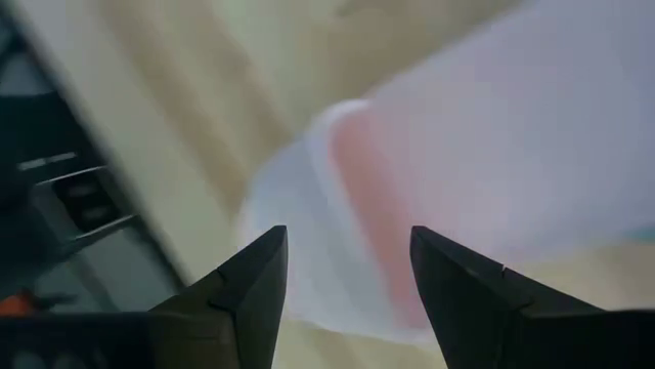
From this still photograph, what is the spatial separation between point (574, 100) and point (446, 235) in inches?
3.25

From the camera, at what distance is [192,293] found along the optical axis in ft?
0.207

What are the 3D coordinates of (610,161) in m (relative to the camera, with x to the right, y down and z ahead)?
(0.123, -0.009, 0.143)

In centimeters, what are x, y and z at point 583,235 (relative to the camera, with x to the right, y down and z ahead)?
(12.0, 2.4, 15.4)

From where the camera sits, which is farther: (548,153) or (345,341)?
(345,341)

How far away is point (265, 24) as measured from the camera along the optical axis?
181 millimetres

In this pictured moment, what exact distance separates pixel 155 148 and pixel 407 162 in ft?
0.563

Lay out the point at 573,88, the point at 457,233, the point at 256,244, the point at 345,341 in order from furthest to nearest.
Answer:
the point at 345,341
the point at 457,233
the point at 573,88
the point at 256,244

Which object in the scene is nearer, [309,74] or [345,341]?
[309,74]

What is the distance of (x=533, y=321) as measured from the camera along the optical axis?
0.056m

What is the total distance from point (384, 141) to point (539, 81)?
0.073m

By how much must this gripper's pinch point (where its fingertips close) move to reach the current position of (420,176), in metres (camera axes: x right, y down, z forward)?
(0.037, -0.022, 0.062)

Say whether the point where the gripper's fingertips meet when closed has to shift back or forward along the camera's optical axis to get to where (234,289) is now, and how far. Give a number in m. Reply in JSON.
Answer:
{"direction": "back", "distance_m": 0.045}

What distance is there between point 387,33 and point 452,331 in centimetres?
13.5

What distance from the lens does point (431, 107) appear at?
16.3 centimetres

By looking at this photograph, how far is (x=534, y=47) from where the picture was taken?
0.143 m

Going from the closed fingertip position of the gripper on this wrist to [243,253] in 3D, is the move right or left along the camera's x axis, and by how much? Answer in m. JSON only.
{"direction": "left", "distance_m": 0.031}

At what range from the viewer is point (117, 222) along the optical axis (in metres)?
0.229

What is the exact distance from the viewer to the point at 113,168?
0.800ft

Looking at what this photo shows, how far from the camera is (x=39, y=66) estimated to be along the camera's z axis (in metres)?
0.246

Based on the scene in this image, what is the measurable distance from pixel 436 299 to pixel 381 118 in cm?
10.4

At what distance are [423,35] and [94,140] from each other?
0.786 feet

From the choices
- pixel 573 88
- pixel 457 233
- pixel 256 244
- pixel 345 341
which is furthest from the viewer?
pixel 345 341

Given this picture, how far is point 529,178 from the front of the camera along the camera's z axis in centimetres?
15.6

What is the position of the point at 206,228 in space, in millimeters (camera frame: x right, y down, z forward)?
(-85, 31, 234)

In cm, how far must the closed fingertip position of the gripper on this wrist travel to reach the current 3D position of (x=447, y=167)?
8.0
